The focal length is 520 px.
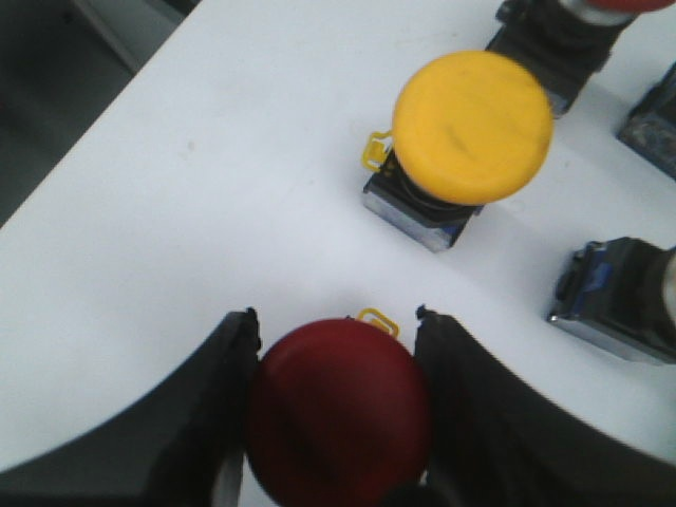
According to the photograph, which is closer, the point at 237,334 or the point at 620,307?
the point at 237,334

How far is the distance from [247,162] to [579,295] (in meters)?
0.126

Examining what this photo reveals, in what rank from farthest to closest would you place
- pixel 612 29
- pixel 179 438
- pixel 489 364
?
pixel 612 29, pixel 489 364, pixel 179 438

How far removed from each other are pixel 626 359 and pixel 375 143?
0.389 ft

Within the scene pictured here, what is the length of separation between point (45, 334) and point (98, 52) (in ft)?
3.181

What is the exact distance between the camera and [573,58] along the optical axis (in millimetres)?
165

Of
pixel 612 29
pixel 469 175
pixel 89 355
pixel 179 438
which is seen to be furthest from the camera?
pixel 89 355

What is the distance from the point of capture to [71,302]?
0.617ft

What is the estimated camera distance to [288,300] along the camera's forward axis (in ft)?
0.623

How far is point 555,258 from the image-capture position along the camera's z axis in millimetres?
194

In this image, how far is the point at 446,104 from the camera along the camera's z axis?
0.406 feet

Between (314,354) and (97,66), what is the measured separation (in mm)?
1058

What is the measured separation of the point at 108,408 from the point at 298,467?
0.111 m

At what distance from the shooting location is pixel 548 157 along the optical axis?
7.90 inches

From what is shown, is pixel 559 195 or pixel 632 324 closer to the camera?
pixel 632 324

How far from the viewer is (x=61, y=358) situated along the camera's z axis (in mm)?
184

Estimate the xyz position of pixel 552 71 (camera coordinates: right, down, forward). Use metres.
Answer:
(0.070, -0.052, 0.170)

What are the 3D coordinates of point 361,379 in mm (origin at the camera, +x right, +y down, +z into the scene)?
(5, 30, 103)

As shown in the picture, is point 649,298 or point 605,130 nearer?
point 649,298

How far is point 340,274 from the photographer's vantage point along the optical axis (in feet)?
0.629

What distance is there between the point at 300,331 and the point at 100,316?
111 mm

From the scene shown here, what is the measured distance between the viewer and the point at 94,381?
18.3 centimetres

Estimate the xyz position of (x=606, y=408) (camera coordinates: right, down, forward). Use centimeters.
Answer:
(9.5, 6.3, 18.4)
